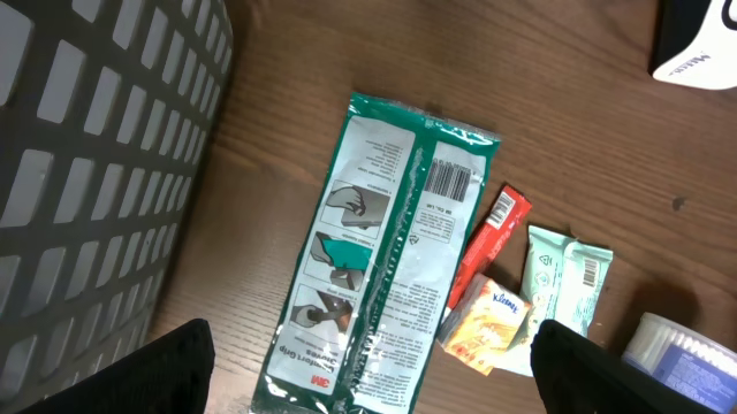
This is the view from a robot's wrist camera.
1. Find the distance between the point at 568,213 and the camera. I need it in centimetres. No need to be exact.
About 36 centimetres.
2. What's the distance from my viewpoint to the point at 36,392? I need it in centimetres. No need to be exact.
About 16 centimetres.
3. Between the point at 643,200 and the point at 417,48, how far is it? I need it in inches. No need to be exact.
About 10 inches.
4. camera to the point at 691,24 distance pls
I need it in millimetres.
About 322 millimetres.
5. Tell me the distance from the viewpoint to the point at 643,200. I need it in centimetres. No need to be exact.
About 36 centimetres.
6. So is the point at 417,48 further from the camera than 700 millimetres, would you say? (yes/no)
No.
